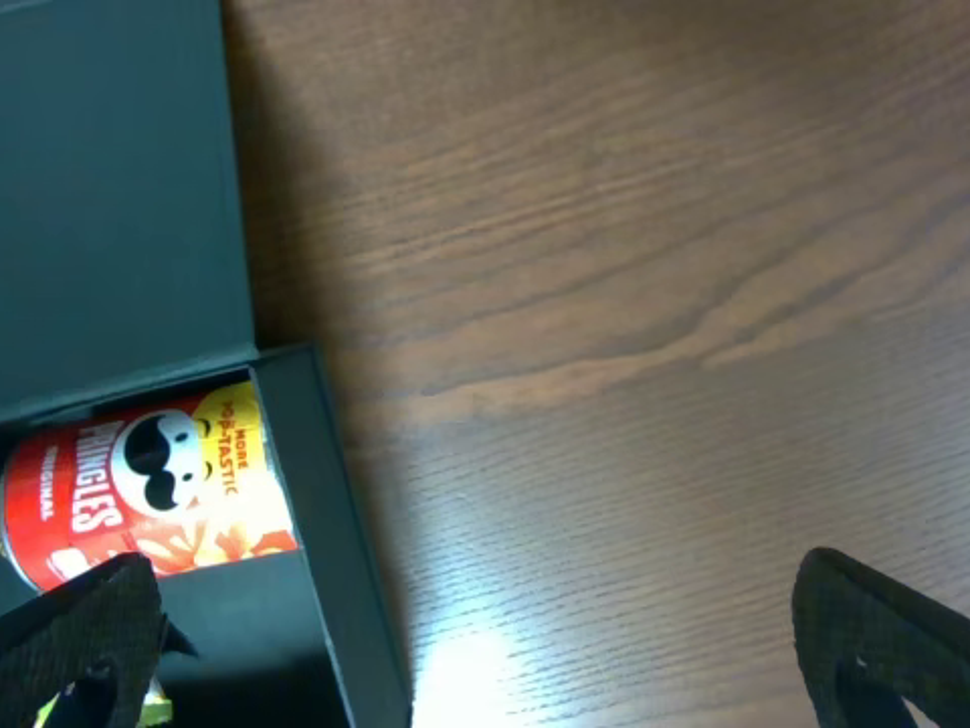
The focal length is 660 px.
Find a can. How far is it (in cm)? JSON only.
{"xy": [146, 482], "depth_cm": 22.6}
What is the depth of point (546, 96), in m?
0.281
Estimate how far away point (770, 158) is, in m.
0.284
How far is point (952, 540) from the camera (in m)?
0.302
